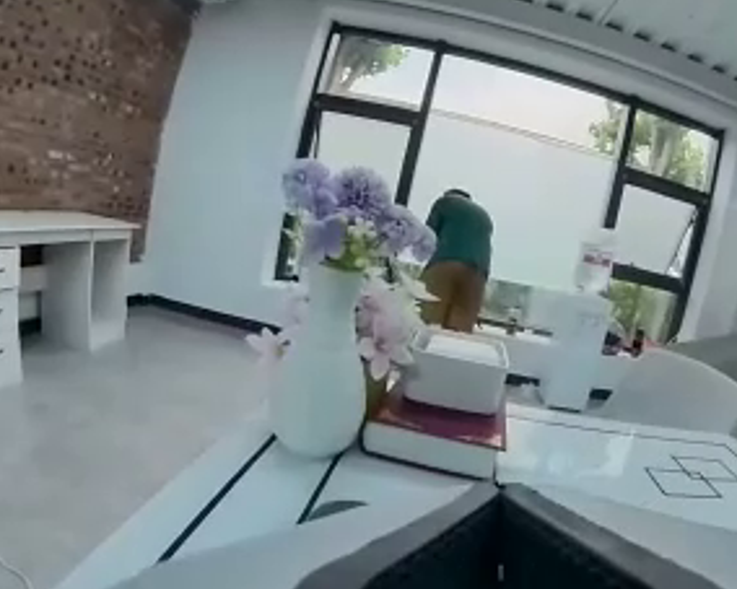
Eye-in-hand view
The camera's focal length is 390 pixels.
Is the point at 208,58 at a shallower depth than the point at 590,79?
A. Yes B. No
B
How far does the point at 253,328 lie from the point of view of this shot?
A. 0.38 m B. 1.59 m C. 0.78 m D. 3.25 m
D
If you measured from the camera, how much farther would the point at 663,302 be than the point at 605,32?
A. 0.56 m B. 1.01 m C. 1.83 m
A
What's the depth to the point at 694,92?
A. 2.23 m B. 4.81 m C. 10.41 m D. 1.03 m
A
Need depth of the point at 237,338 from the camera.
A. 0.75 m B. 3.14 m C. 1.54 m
B
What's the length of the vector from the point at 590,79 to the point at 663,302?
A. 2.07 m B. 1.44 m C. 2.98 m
A
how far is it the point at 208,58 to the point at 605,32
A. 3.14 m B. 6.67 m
A
